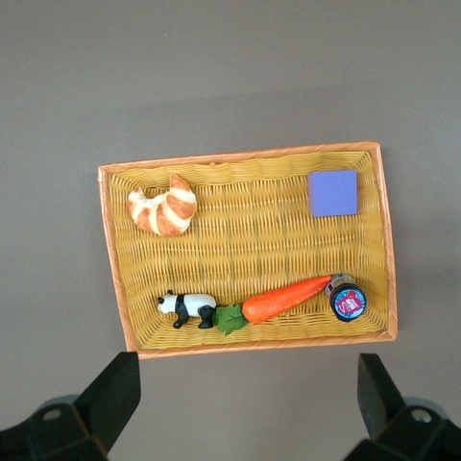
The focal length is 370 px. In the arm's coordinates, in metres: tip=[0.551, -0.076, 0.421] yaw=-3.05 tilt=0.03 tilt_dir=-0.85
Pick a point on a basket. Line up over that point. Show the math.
Basket: pixel (253, 240)
Going straight down, the gripper lands at: (270, 257)
Error right in the image ≈ -0.027 m
Error up in the image ≈ 0.027 m
Image right, in the arm's axes = (cos(yaw), sin(yaw)) = (cos(-3.05), sin(-3.05)) = (-0.996, -0.091)
Image up, in the arm's axes = (-sin(yaw), cos(yaw)) = (0.091, -0.996)
Move = error right · image right + error up · image up = -0.027 · (-0.996, -0.091) + 0.027 · (0.091, -0.996) = (0.029, -0.024) m
Target = tip + move = (0.551, -0.076) + (0.029, -0.024) = (0.580, -0.100) m
Length of the move = √(0.029² + (-0.024)²) = 0.038 m
Lined up before the move (within 0.02 m)? 0.038 ≥ 0.02, so no
